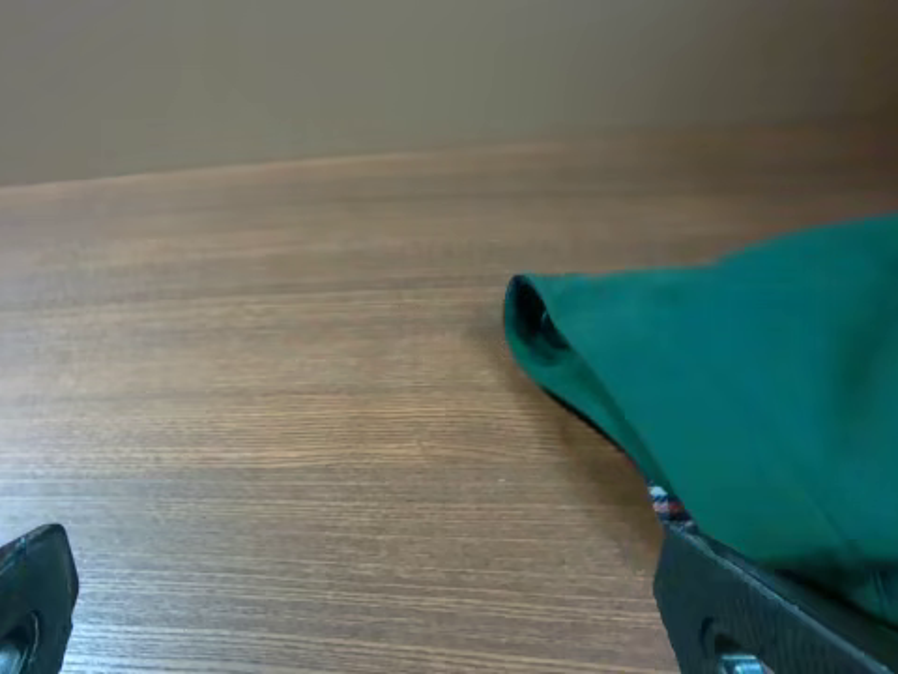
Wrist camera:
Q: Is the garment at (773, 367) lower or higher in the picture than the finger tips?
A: Higher
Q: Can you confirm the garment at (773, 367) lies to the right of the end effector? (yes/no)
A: Yes
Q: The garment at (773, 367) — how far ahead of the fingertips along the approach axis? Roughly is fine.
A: Around 15 centimeters
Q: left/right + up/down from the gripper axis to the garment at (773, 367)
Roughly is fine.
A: Right by 16 centimeters / down by 5 centimeters
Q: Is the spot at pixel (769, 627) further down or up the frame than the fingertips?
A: Down
